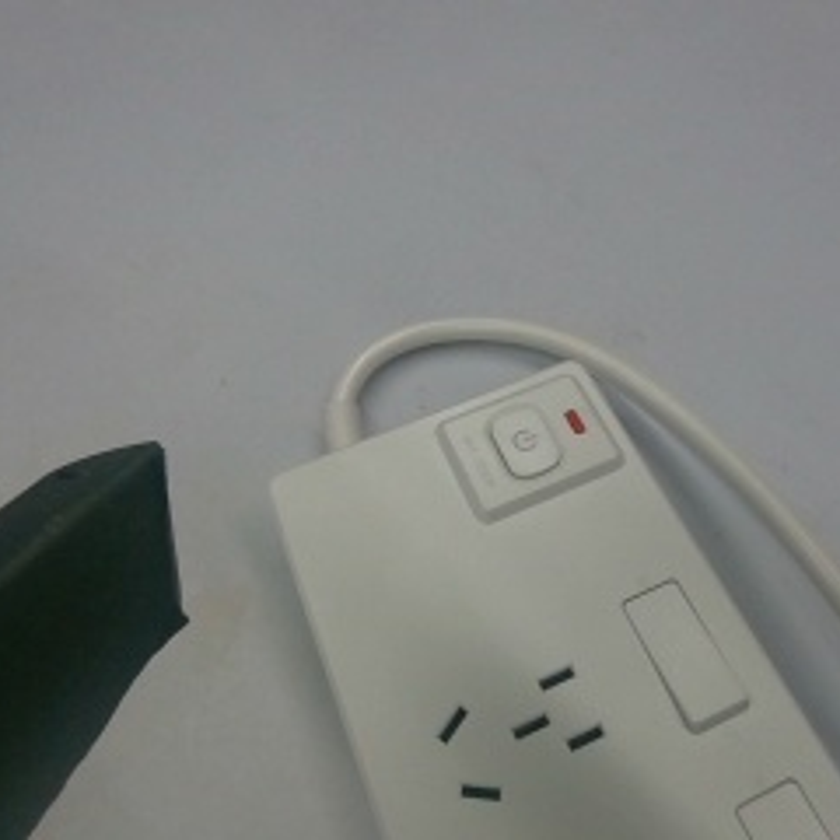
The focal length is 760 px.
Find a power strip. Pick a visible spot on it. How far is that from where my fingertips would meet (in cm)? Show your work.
Where the fingertips would meet: pixel (531, 463), depth: about 11.2 cm
Power strip: pixel (568, 705), depth: about 15.4 cm
Forward = object depth - fingertip depth = 15.4 - 11.2 = 4.2 cm
Right of the fingertips: about 1.1 cm
Down from the fingertips: about 5.1 cm
Total distance = sqrt(forward^2 + right^2 + down^2) = sqrt(4.2^2 + 1.1^2 + 5.1^2) = 6.7 cm
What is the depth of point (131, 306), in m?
0.241
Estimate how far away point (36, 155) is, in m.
0.278
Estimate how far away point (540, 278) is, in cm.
24.3
